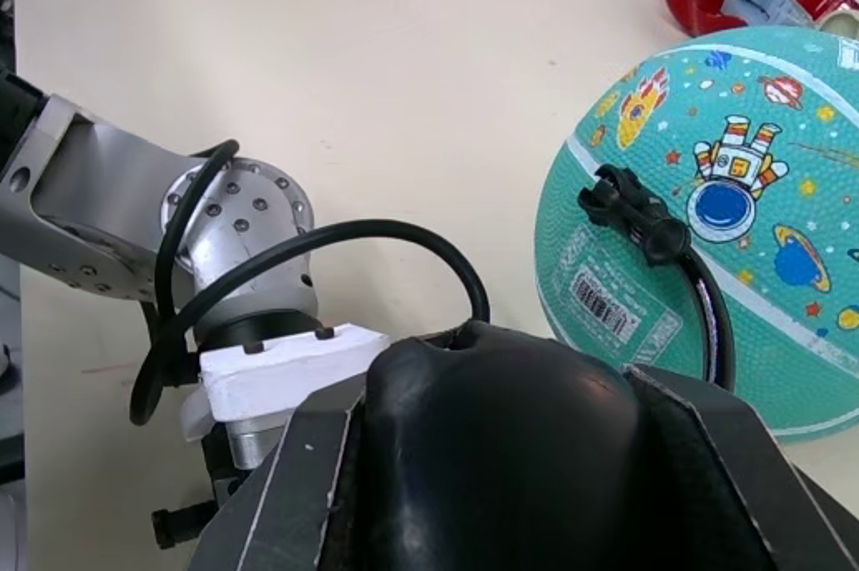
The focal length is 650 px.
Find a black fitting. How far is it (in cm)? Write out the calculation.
Location: (618, 204)
Edges: (621, 233), (655, 196)
Apparent size = sqrt((655 - 621)^2 + (233 - 196)^2) = 50 px
True size ≈ 1.5 cm
Depth = focal length * true size / apparent size = 650 * 1.5 / 50 = 19.5 cm
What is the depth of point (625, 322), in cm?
23.0
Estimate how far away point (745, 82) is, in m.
0.208
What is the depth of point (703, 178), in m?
0.205
